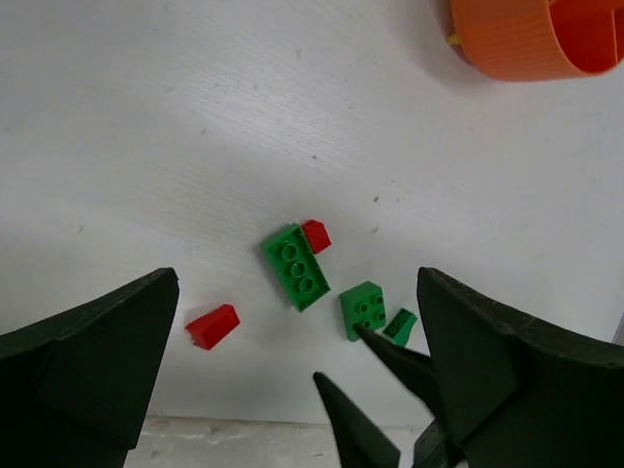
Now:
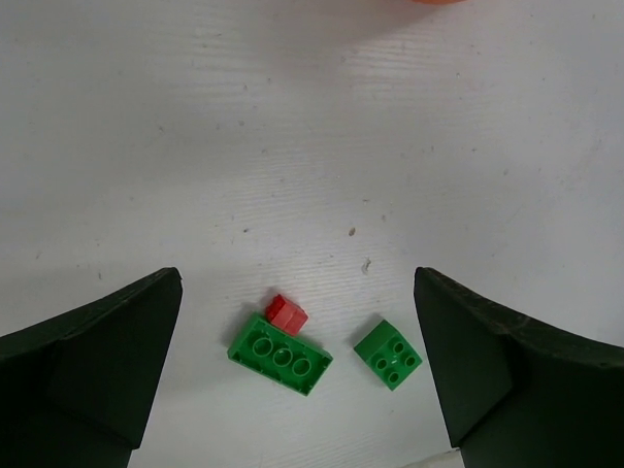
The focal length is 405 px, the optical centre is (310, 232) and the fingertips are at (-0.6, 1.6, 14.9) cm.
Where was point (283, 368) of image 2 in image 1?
[294, 279]
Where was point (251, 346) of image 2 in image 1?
[281, 249]
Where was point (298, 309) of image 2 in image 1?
[326, 234]
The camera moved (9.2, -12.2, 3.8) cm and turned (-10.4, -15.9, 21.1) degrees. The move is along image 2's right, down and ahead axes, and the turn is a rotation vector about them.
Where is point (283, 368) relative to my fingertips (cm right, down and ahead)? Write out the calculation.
Same point in image 1: (294, 279)
Lens distortion: small
Without the rotation = (294, 279) rotated by (10.4, 15.9, -21.1) degrees = (411, 188)
Parallax in y = 188 − 368 = -180 px
Pixels from centre = 188 − 232 = -44 px
Depth = (focal length × move down − pixels from centre × move ahead) / parallax = (405 × (-12.2) − (-44) × 3.8) / (-180) = (-4941 − (-167.2)) / (-180) = -4773.8 / (-180) = 26.5 cm
Right of the camera = (x − centre x) × depth / focal length = (283 − 310) × 26.5 / 405 = -1.8 cm
Down from the camera = (y − centre y) × depth / focal length = (368 − 232) × 26.5 / 405 = 8.9 cm
From the fingertips = (right, down, depth) − fingertips = (-1.8, 8.9, 26.5) − (-0.6, 1.6, 14.9) = (-1.2, 7.3, 11.6) cm
Would the fingertips close on that exact spot? no
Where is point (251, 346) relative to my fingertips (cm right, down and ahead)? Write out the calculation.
Same point in image 1: (281, 249)
Lens distortion: small
Without the rotation = (281, 249) rotated by (10.4, 15.9, -21.1) degrees = (387, 164)
Parallax in y = 164 − 346 = -182 px
Pixels from centre = 164 − 232 = -68 px
Depth = (focal length × move down − pixels from centre × move ahead) / parallax = (405 × (-12.2) − (-68) × 3.8) / (-182) = (-4941 − (-258.4)) / (-182) = -4682.6 / (-182) = 25.7 cm
Right of the camera = (x − centre x) × depth / focal length = (251 − 310) × 25.7 / 405 = -3.7 cm
Down from the camera = (y − centre y) × depth / focal length = (346 − 232) × 25.7 / 405 = 7.2 cm
From the fingertips = (right, down, depth) − fingertips = (-3.7, 7.2, 25.7) − (-0.6, 1.6, 14.9) = (-3.1, 5.6, 10.8) cm
Would the fingertips close on that exact spot? no
